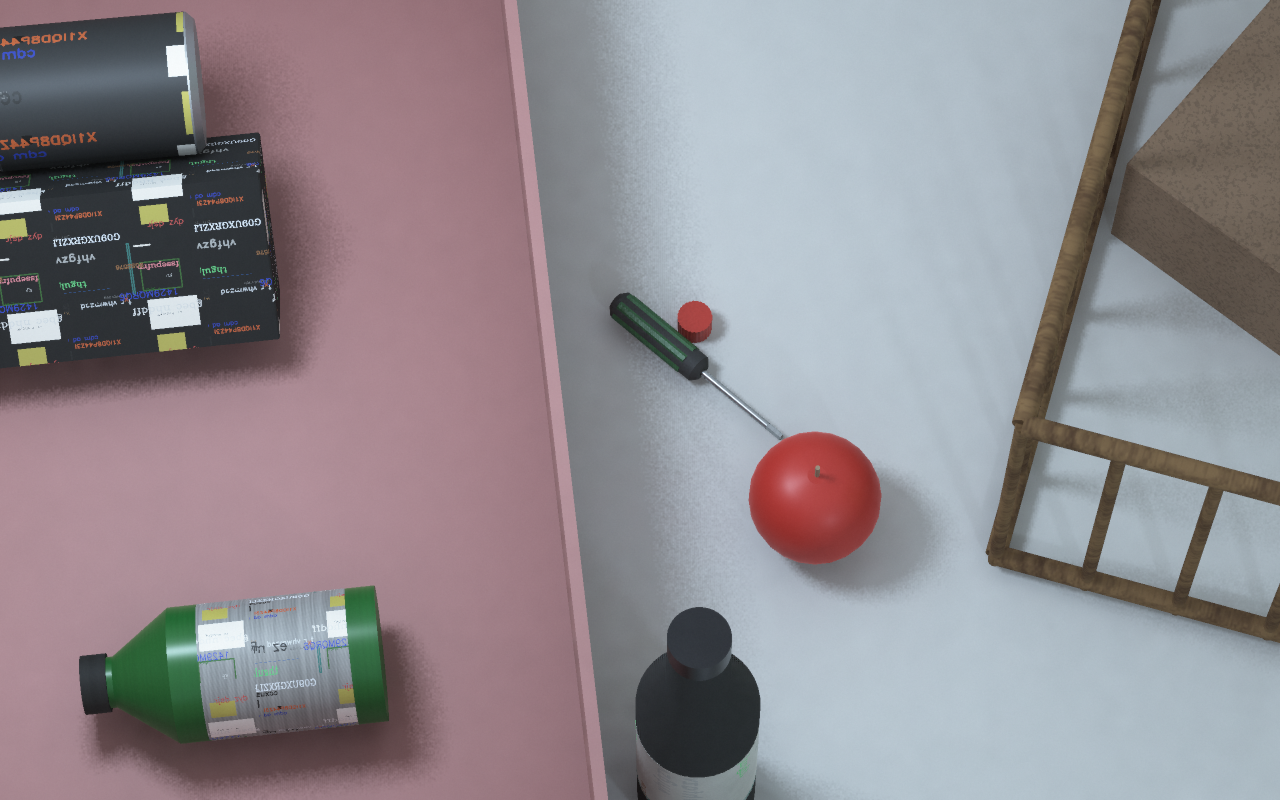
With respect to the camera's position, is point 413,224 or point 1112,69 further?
point 413,224

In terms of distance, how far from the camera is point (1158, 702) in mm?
2108

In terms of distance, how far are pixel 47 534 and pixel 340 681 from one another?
0.657ft

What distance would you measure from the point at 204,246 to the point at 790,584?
1.150 feet

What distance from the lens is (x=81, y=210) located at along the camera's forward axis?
2103mm

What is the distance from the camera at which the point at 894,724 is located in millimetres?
2105

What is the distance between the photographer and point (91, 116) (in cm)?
209.1

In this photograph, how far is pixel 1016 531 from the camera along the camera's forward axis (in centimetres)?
214.5

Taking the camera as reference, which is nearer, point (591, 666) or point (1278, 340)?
point (591, 666)

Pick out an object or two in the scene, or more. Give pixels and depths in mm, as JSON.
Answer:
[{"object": "bottle", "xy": [248, 667], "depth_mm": 2044}, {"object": "screwdriver", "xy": [673, 348], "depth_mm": 2169}]

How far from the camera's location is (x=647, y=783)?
2.02 m

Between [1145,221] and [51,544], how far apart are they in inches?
23.62

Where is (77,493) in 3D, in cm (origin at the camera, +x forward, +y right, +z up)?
(215.4, -29.5, -4.9)

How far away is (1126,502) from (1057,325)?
0.20m

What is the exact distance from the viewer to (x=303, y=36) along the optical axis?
225.8 cm

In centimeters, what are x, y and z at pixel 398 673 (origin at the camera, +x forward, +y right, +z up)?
(211.4, -12.4, -14.1)

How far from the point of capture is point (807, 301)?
2198 millimetres
